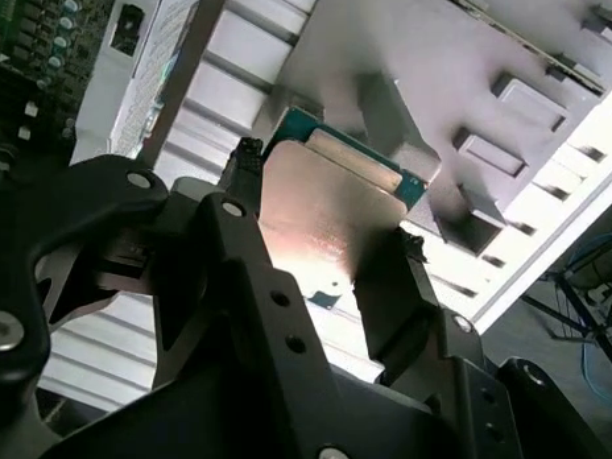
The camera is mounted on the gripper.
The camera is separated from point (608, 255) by 1383 mm.
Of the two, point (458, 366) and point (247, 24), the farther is point (247, 24).
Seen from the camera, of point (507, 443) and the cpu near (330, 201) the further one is the cpu near (330, 201).
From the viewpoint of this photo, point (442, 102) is 398 mm away.
